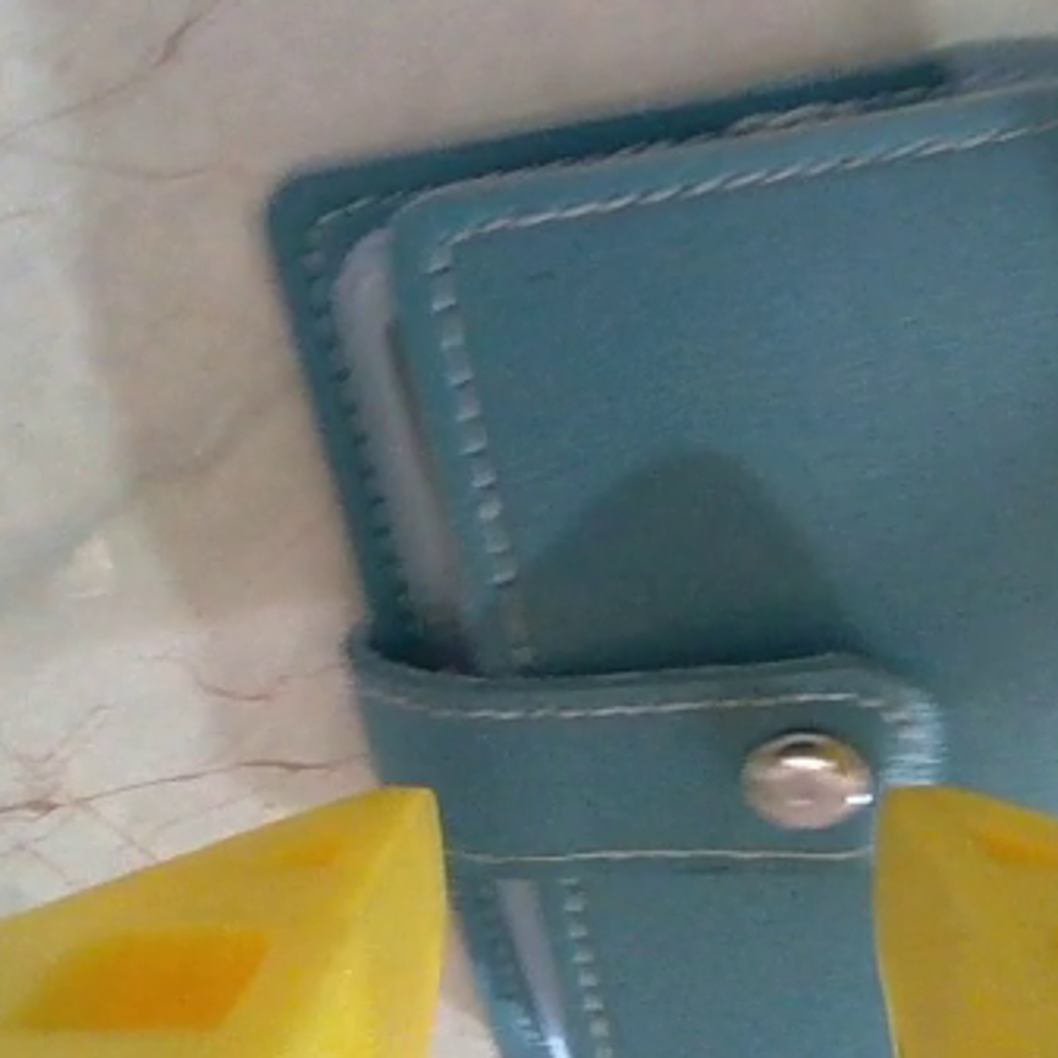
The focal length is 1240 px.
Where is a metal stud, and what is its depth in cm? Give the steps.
Location: (808, 780)
Endpoints: (742, 781), (874, 781)
Span in the image = 874 - 742 = 132 px
Real span ≈ 1.1 cm
Distance = focal length · real span / span in the image = 1240 · 1.1 / 132 = 10.3 cm
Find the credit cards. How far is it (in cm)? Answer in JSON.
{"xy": [387, 453], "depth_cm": 9.9}
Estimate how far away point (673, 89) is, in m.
0.104
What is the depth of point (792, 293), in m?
0.093
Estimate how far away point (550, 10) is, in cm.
9.9
